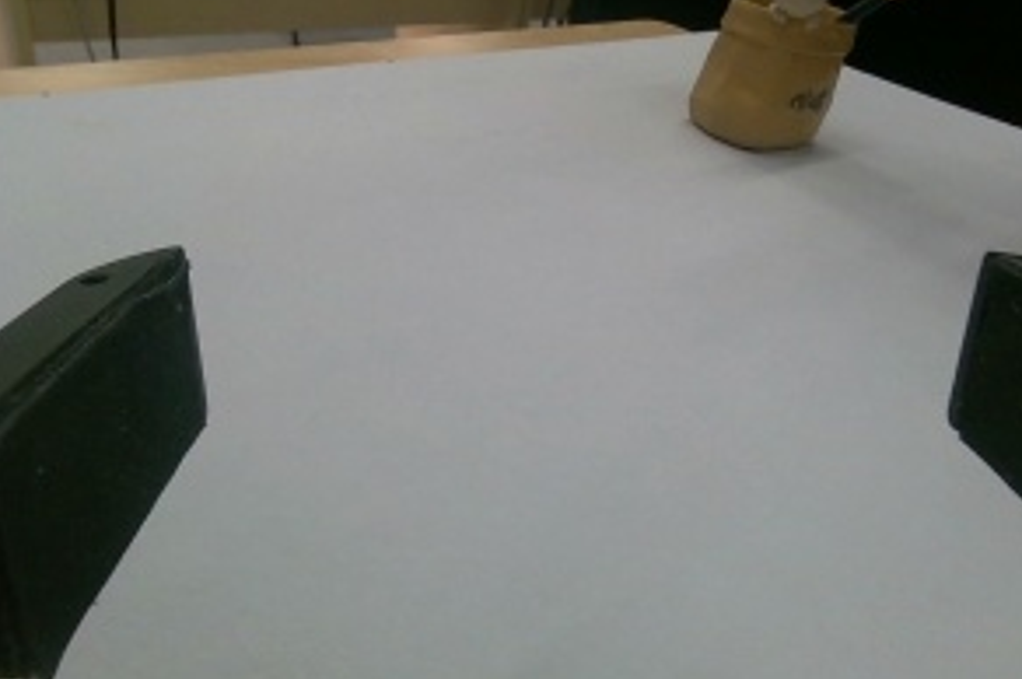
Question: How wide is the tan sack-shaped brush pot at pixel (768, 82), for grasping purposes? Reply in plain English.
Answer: Measured across, the tan sack-shaped brush pot at pixel (768, 82) comes to 2.9 in.

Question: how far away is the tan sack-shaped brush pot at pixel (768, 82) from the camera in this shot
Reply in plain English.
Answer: In this image, the depth of the tan sack-shaped brush pot at pixel (768, 82) is roughly 16.8 in.

